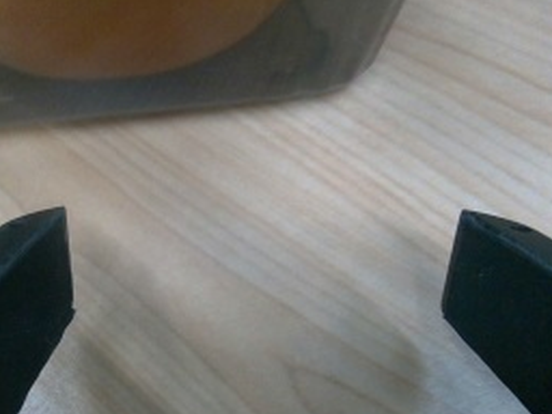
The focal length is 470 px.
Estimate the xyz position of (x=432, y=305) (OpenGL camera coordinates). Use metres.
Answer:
(0.037, -0.024, -0.119)

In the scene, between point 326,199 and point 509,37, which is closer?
point 326,199

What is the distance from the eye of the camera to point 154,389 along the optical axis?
0.099 m

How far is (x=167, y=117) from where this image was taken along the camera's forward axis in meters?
0.141

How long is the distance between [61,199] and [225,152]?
0.158 feet

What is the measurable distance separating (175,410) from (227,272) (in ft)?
0.112

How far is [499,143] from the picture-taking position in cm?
15.1

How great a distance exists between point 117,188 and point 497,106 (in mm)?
121

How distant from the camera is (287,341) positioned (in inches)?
4.28

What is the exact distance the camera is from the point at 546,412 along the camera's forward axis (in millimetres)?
75

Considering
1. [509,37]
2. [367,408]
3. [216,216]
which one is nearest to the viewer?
[367,408]

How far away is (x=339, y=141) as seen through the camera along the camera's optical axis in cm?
14.4

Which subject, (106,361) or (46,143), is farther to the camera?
(46,143)

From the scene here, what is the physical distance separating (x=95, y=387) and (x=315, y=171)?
0.265 ft

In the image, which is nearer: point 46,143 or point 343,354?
point 343,354

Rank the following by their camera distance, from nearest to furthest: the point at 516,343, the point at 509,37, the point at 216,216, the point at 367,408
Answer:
the point at 516,343
the point at 367,408
the point at 216,216
the point at 509,37

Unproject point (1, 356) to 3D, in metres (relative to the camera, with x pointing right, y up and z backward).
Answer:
(-0.038, -0.021, -0.060)

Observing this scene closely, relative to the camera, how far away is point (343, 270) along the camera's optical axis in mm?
121

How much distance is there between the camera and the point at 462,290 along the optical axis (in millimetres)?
92

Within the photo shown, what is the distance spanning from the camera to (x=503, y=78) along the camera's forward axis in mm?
167

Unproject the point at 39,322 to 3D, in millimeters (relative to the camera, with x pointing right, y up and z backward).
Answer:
(-39, -19, -72)

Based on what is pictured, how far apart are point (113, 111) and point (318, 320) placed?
8.6 cm
